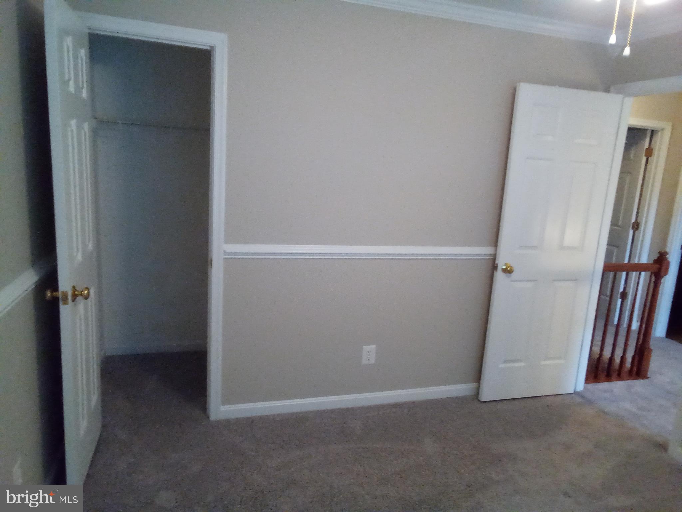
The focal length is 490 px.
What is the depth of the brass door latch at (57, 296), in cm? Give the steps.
Edge pixels: (45, 295), (69, 298)
Actual size ≈ 9.7 cm
Size in pixels = sqrt((69 - 45)^2 + (298 - 295)^2) = 24 px
Depth = focal length * actual size / size in pixels = 490 * 9.7 / 24 = 198.0 cm
